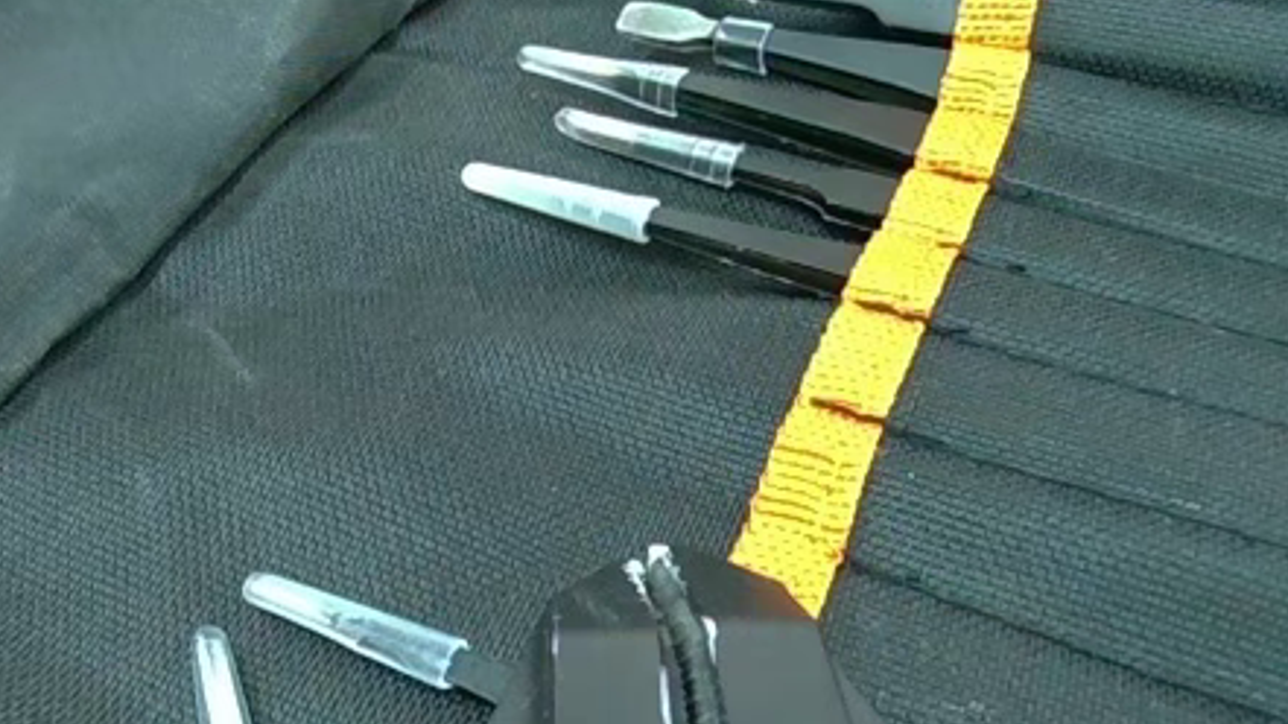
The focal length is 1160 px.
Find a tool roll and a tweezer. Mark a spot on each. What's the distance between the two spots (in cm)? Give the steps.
Tool roll: at (45, 202), depth ≈ 13.9 cm
Tweezer: at (810, 261), depth ≈ 13.3 cm
Difference in the image plane ≈ 9.2 cm
Depth difference = 13.9 - 13.3 = 0.6 cm
Total distance = √(difference in the image plane² + depth difference²) = √(9.2² + 0.6²) = 9.2 cm
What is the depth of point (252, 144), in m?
0.15
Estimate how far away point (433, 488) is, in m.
0.12
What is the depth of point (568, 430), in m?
0.12
